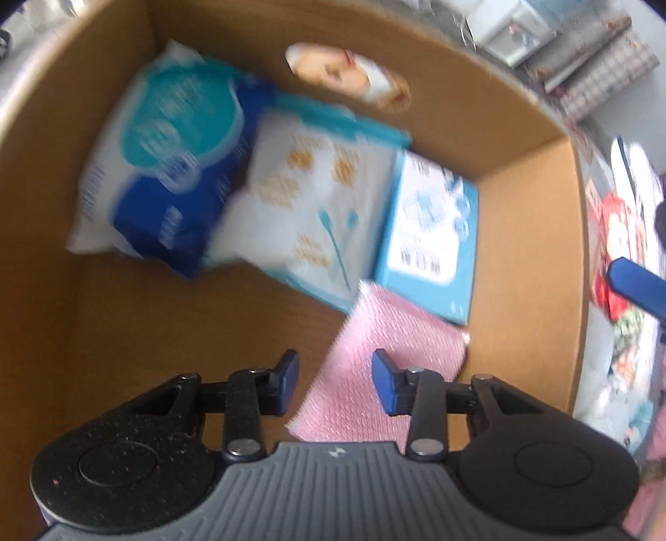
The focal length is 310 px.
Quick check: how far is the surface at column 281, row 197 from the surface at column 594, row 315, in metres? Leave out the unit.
0.244

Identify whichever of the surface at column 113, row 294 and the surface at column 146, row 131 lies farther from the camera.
surface at column 113, row 294

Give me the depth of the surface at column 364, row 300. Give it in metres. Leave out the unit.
0.175

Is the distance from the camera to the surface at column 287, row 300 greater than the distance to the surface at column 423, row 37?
Yep

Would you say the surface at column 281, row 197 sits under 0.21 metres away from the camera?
Yep

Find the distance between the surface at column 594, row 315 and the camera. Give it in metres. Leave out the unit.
0.182

